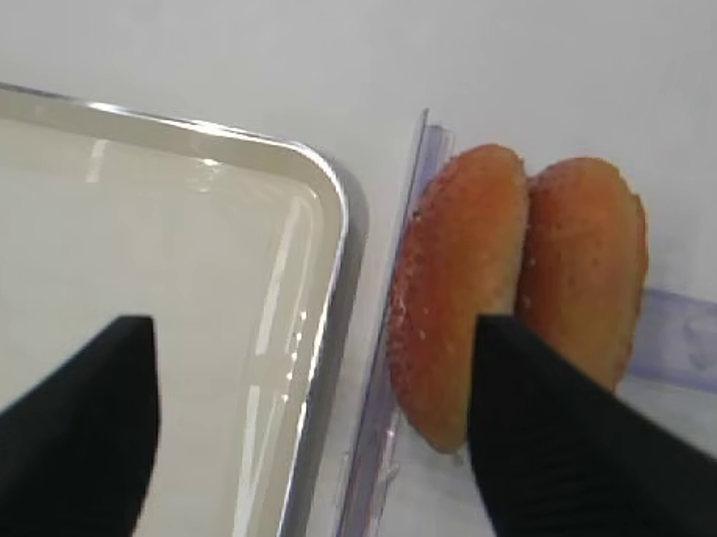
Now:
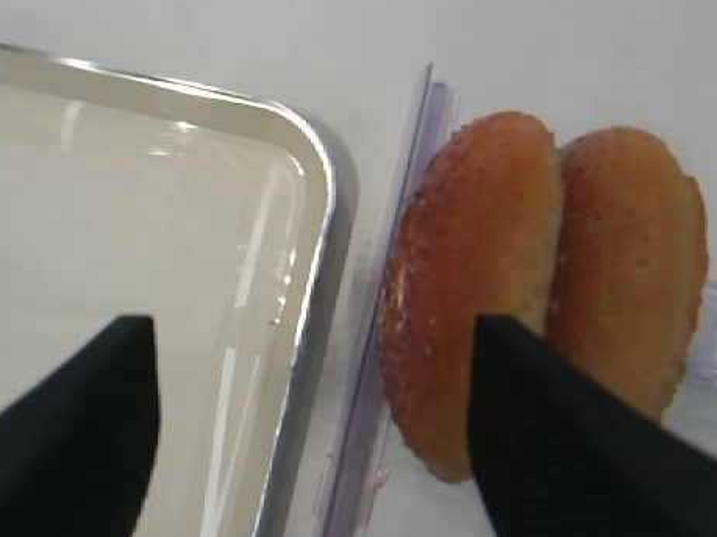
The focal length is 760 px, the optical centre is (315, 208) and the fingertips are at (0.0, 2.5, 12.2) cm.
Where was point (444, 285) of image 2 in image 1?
[434, 282]
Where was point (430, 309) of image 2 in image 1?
[424, 302]
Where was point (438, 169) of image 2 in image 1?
[430, 191]
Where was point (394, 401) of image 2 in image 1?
[398, 384]
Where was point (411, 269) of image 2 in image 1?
[409, 272]
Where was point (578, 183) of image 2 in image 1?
[545, 202]
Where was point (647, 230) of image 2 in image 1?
[599, 236]
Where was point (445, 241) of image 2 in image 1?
[435, 247]
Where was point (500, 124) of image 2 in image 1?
[480, 153]
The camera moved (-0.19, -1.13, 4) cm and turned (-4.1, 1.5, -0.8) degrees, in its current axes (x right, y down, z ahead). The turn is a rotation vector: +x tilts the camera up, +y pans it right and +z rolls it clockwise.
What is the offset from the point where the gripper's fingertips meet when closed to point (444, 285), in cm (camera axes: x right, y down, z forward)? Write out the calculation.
Same point in image 1: (434, 282)
Lens distortion: small
Corrected for the turn = (434, 282) rotated by (4.1, -1.5, 0.8) degrees = (413, 229)
Parallax in y = 229 − 285 = -56 px
Pixels from centre = 229 − 208 = 21 px
Depth = (focal length × move down − pixels from centre × move ahead) / parallax = (760 × (-1.13) − 21 × 4) / (-56) = (-858.8 − 84) / (-56) = -942.8 / (-56) = 16.8 cm
Right of the camera = (x − centre x) × depth / focal length = (444 − 315) × 16.8 / 760 = 2.9 cm
Down from the camera = (y − centre y) × depth / focal length = (285 − 208) × 16.8 / 760 = 1.7 cm
From the fingertips = (right, down, depth) − fingertips = (2.9, 1.7, 16.8) − (0.0, 2.5, 12.2) = (2.9, -0.8, 4.6) cm
Between the fingers? no
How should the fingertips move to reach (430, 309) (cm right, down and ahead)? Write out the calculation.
Same point in image 1: (424, 302)
Lens distortion: small
Corrected for the turn = (424, 302) rotated by (4.1, -1.5, 0.8) degrees = (402, 248)
Parallax in y = 248 − 309 = -61 px
Pixels from centre = 248 − 208 = 40 px
Depth = (focal length × move down − pixels from centre × move ahead) / parallax = (760 × (-1.13) − 40 × 4) / (-61) = (-858.8 − 160) / (-61) = -1018.8 / (-61) = 16.7 cm
Right of the camera = (x − centre x) × depth / focal length = (430 − 315) × 16.7 / 760 = 2.5 cm
Down from the camera = (y − centre y) × depth / focal length = (309 − 208) × 16.7 / 760 = 2.2 cm
From the fingertips = (right, down, depth) − fingertips = (2.5, 2.2, 16.7) − (0.0, 2.5, 12.2) = (2.5, -0.3, 4.5) cm
Between the fingers? no
